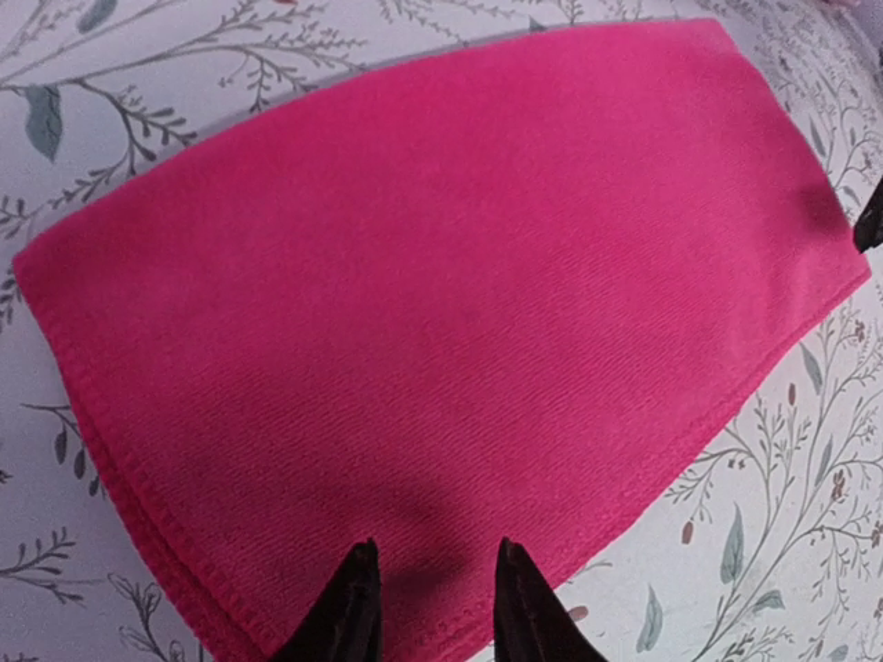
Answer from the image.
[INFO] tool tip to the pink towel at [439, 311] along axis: 4.5 centimetres
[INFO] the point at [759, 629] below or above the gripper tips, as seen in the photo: below
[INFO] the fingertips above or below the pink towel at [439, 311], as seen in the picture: below
